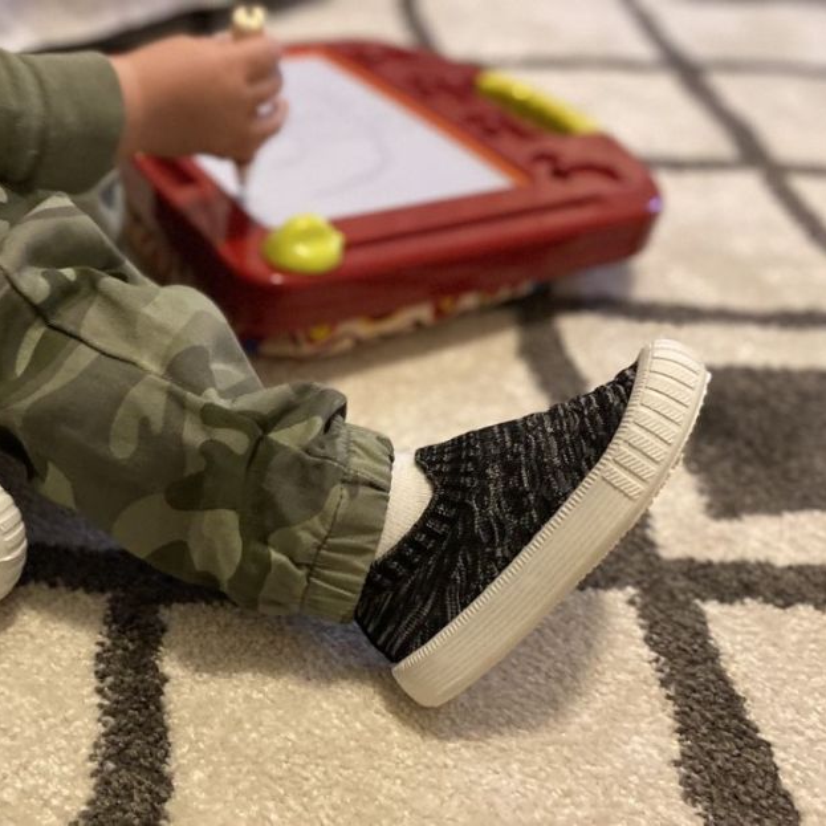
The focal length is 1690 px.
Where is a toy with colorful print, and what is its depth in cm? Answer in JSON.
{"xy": [389, 202], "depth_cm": 83.3}
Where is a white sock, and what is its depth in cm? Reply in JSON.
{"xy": [403, 501], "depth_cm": 62.0}
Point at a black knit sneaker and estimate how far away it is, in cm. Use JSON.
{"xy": [524, 520], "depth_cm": 60.0}
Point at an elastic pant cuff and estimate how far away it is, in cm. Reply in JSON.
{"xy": [352, 529], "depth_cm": 60.7}
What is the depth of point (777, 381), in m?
0.81
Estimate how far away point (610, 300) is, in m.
0.88
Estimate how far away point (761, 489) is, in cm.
73.7
